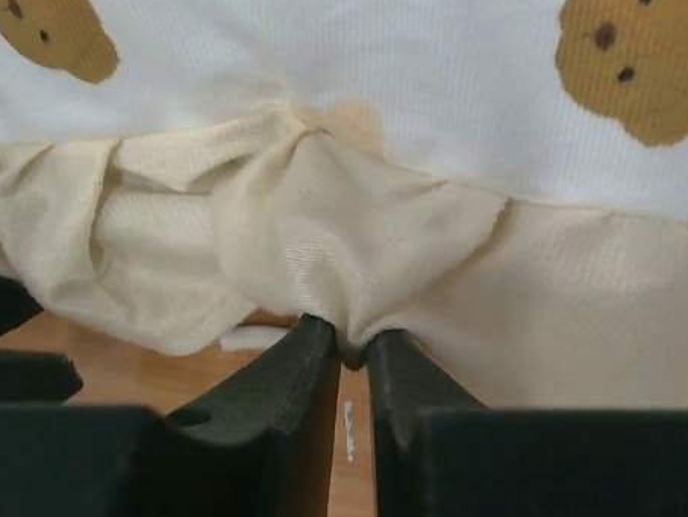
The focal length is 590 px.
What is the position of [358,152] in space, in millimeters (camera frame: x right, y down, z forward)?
(4, -26, 142)

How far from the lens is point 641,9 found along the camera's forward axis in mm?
107

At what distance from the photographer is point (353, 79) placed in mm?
133

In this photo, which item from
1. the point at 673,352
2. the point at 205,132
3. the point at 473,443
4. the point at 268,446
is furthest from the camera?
the point at 205,132

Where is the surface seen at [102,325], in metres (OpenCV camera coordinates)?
(-0.074, 0.020, 0.187)

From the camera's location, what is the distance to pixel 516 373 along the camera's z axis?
14.0cm

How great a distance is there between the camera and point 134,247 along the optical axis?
0.17 meters

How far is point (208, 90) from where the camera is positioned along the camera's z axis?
0.479ft

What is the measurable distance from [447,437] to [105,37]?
14.2 cm

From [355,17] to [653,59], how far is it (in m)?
0.06

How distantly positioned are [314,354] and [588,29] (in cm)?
8.2

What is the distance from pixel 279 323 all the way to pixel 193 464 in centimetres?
23.8

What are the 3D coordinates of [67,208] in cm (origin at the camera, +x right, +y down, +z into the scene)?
(-7.6, -1.4, 16.6)

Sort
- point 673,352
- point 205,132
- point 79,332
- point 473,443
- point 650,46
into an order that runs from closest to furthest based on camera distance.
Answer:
point 473,443
point 650,46
point 673,352
point 205,132
point 79,332

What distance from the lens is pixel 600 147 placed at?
12.2cm

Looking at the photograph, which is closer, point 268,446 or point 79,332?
point 268,446

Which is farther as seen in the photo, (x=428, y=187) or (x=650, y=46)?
(x=428, y=187)

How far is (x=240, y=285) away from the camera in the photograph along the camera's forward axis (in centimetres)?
14.9

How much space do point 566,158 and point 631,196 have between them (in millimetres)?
17

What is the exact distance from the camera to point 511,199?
134mm

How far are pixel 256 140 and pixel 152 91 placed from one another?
0.03m

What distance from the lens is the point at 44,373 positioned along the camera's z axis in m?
0.16

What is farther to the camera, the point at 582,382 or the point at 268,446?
the point at 582,382
